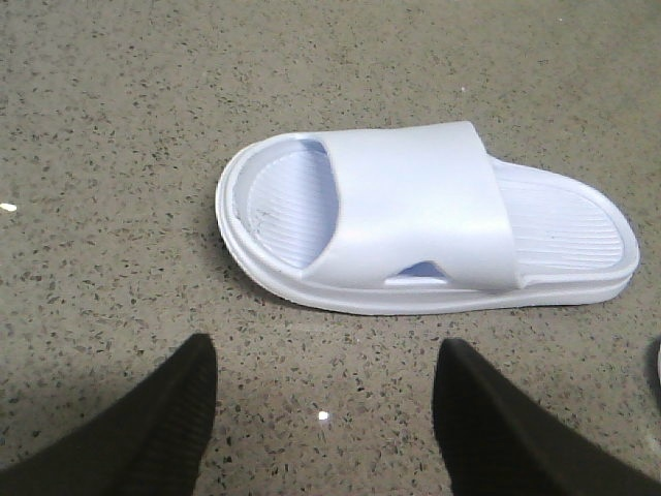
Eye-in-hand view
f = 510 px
sensor-to-slipper @ (x=364, y=221) distance	21.3 centimetres.
the slipper @ (x=364, y=221) width across	9.0 centimetres.
